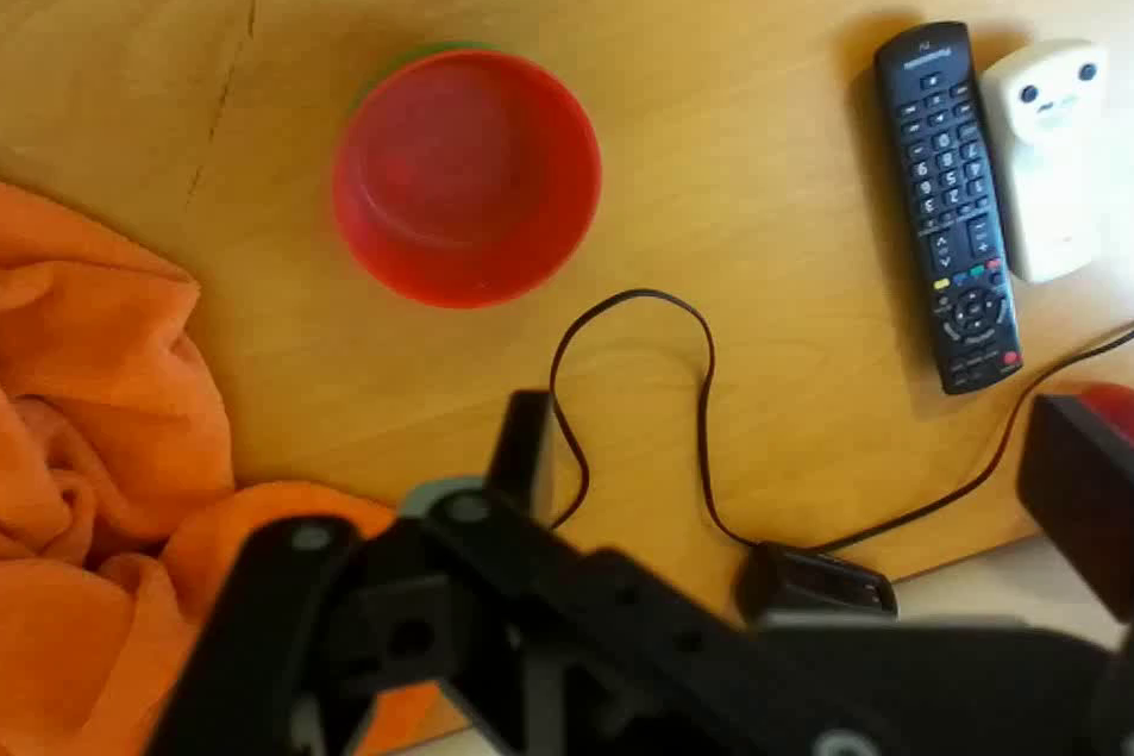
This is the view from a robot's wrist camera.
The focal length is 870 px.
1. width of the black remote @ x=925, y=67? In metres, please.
0.050 m
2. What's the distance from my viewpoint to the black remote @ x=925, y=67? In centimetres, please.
45.1 cm
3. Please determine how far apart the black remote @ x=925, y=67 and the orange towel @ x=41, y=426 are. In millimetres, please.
462 mm
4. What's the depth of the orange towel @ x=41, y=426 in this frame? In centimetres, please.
40.0 cm
